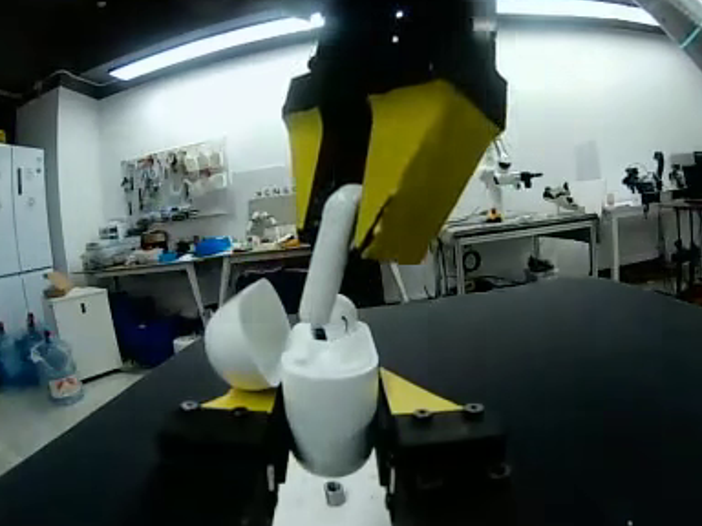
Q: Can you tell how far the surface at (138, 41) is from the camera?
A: 8.7 ft.
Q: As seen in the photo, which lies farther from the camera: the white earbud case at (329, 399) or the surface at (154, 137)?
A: The surface at (154, 137).
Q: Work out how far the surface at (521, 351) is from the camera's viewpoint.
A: 1.2 ft.
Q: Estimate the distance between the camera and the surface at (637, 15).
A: 7.3 ft.
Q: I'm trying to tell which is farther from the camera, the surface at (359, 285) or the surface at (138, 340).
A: The surface at (138, 340).
